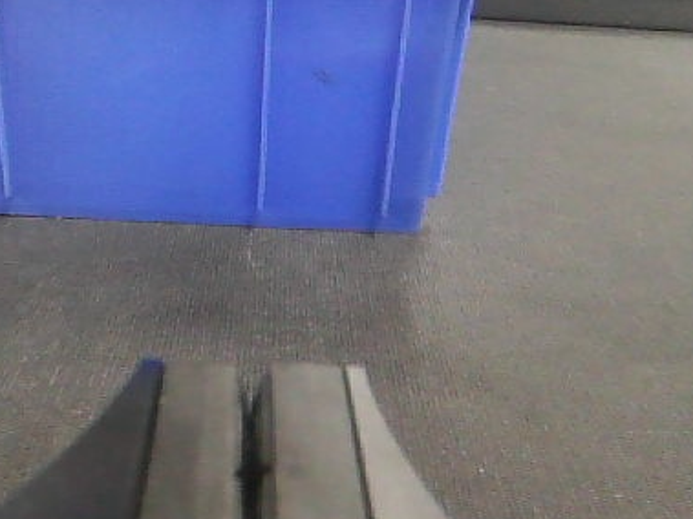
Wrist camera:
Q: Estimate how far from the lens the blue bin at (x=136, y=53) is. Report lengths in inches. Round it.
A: 17 in or so.
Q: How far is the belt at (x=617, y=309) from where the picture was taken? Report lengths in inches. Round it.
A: Roughly 18 in.
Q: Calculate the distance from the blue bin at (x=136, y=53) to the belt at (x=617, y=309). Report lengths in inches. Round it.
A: approx 10 in
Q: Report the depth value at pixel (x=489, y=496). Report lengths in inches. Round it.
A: 13 in.
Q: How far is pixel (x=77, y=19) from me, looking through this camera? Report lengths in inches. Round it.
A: The camera is 17 in from pixel (x=77, y=19).
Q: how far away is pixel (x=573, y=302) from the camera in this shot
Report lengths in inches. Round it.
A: 18 in from the camera.
